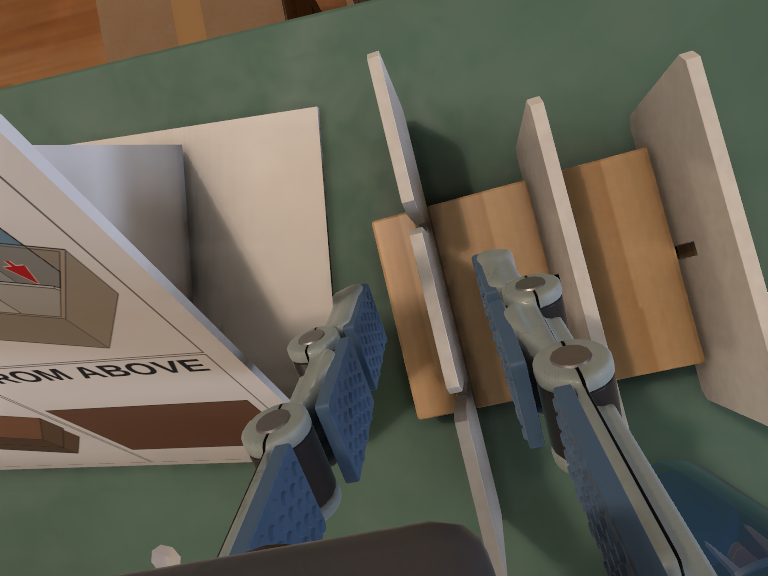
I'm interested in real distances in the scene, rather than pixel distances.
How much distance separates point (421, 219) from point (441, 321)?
52mm

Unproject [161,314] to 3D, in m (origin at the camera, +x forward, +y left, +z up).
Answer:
(0.148, 0.062, -0.007)

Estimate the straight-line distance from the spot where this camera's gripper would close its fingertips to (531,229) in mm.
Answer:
103

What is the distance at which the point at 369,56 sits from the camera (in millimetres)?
210

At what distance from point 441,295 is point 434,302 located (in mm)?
22

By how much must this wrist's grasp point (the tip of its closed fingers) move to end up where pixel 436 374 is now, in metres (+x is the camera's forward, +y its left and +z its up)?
(0.084, -0.011, -0.029)

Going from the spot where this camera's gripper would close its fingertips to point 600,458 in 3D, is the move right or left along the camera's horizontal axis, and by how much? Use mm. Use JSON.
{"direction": "right", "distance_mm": 20}

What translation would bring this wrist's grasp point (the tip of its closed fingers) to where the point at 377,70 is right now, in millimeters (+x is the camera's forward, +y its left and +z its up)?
(37, 17, 98)

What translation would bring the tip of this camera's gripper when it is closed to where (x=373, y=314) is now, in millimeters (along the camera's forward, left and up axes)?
(13, 18, 3)

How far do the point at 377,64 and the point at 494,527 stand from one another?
183 millimetres

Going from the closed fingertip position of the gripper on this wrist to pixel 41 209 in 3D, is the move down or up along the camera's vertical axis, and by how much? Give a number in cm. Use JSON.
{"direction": "up", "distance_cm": 2.9}

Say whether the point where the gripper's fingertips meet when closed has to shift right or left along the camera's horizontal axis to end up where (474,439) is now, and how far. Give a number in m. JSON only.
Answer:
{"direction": "right", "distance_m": 0.021}

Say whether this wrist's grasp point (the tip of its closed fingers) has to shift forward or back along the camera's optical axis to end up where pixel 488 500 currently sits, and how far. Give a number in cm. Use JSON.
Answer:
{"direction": "forward", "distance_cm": 3.1}

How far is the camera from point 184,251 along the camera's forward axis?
0.30 metres

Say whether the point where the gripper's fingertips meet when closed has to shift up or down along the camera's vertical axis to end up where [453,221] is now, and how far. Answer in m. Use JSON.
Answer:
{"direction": "up", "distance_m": 0.044}

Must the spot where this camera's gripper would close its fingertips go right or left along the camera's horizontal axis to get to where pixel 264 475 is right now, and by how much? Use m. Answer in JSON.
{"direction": "left", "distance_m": 0.038}

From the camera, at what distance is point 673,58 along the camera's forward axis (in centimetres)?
26.3

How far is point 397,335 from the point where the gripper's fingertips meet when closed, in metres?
0.12

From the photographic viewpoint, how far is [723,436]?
0.26 metres

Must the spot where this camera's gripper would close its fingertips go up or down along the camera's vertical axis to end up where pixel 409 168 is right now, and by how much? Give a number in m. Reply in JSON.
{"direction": "up", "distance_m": 0.062}
